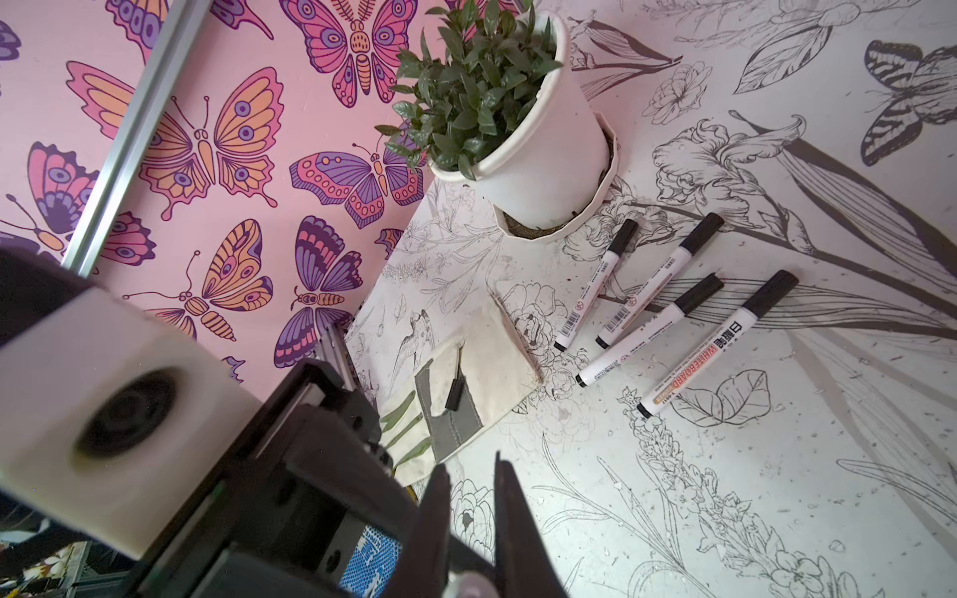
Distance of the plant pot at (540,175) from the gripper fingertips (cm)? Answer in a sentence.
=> From the end effector fingertips to the plant pot at (540,175) it is 27.8 cm.
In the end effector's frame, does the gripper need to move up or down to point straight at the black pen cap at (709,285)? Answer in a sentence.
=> In the gripper's own frame, the vertical direction toward the black pen cap at (709,285) is down.
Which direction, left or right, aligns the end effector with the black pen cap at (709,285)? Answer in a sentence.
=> Relative to my fingers, the black pen cap at (709,285) is on my right.
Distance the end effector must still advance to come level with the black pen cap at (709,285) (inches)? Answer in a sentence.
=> The axial distance from the jaws to the black pen cap at (709,285) is 6.8 in.
